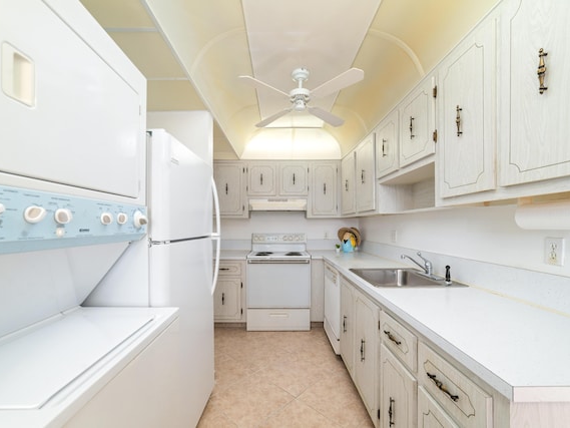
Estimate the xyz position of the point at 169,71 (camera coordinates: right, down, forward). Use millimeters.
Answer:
(-706, -872, 1579)

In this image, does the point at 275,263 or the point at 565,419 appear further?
the point at 275,263

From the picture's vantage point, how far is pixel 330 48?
2.05m

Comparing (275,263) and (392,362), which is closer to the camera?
(392,362)

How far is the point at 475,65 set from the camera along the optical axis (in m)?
1.15

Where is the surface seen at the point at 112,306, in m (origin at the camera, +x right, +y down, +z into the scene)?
(-0.80, 0.43, 1.20)

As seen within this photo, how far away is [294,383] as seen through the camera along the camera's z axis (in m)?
2.19

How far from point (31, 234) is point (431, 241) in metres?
2.29

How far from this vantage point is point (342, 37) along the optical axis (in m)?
1.93

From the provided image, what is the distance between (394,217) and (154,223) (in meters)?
2.35

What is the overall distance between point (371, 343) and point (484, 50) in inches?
64.3

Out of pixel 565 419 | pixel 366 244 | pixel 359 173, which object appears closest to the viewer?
pixel 565 419

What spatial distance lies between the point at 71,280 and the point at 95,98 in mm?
665

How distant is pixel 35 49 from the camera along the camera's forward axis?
0.60m

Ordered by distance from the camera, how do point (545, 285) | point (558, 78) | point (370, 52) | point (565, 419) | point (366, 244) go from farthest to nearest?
point (366, 244)
point (370, 52)
point (545, 285)
point (558, 78)
point (565, 419)

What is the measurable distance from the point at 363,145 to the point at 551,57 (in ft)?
6.16

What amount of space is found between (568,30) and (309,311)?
3.09 meters

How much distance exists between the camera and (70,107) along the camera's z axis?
705 mm

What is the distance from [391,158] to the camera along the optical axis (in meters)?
2.02

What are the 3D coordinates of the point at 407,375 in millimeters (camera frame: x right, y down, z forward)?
(548, 724, 1161)

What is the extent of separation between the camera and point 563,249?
109 cm

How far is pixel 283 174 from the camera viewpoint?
12.2 ft

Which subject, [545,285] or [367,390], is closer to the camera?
[545,285]
